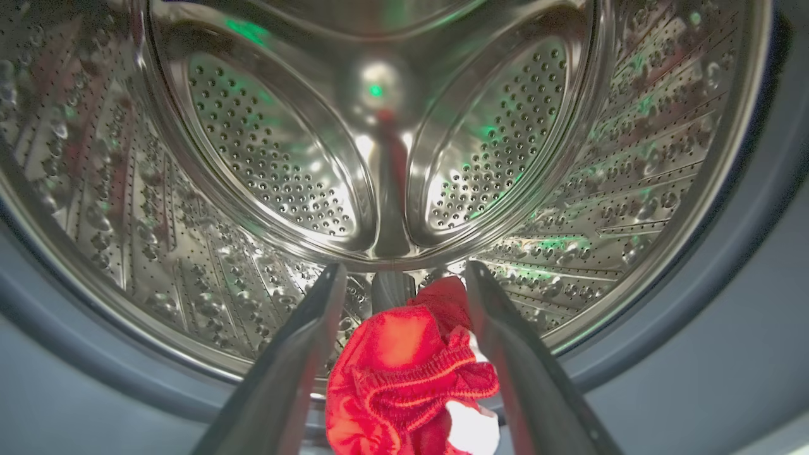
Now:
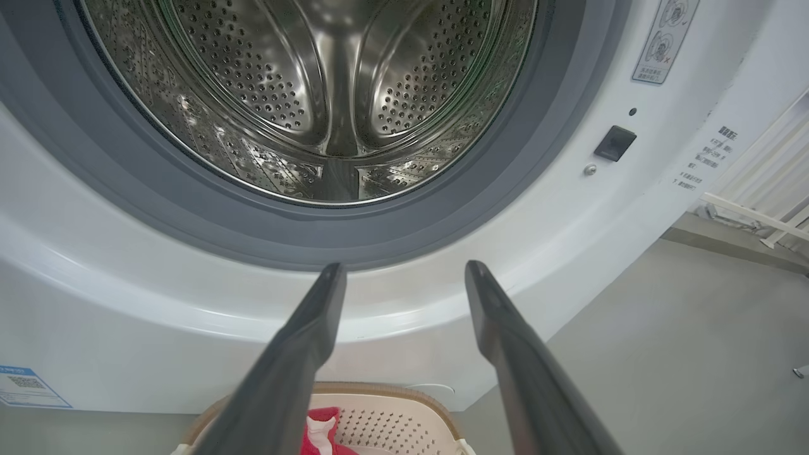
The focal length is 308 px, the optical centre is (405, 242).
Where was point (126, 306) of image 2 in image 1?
out of view
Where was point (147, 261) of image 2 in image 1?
out of view
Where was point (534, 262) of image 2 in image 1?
out of view
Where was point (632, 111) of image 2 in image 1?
out of view
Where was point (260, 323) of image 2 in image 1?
out of view
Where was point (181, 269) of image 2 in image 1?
out of view
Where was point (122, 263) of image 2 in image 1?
out of view
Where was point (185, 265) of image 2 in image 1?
out of view
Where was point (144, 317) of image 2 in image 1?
out of view
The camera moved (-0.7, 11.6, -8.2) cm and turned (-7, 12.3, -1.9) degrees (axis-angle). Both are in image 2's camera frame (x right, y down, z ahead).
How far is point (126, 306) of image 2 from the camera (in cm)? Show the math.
Match in image 1: out of view, so can't triangulate
Depth: about 25.8 cm
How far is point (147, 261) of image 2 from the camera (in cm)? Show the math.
Match in image 1: out of view, so can't triangulate
Depth: about 22.6 cm
